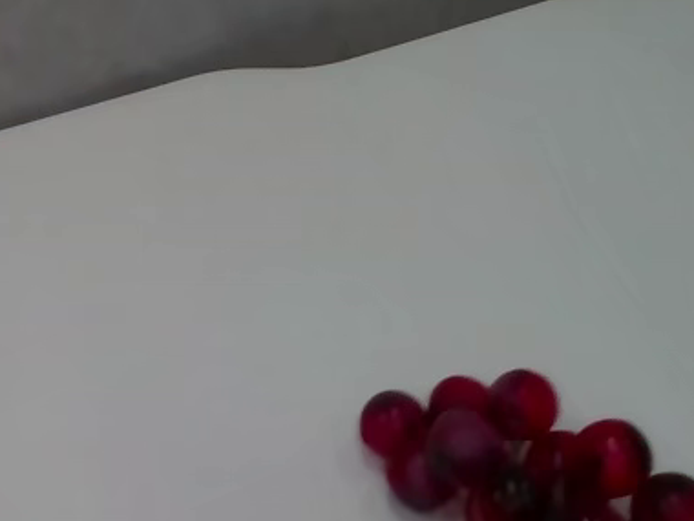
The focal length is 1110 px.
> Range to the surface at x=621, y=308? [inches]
From where the picture was taken, the surface at x=621, y=308 is about 14.3 inches away.
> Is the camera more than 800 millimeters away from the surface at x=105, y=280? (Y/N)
N
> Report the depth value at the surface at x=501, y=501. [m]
Looking through the camera, the surface at x=501, y=501 is about 0.283 meters away.
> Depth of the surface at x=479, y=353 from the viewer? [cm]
Relative to the camera, the surface at x=479, y=353 sits at a depth of 35.4 centimeters.
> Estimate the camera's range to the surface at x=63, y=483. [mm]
The distance between the lens and the surface at x=63, y=483 is 334 millimeters.
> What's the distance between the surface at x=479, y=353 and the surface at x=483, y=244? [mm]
The Euclidean distance from the surface at x=479, y=353 to the surface at x=483, y=244 measures 60 millimeters.
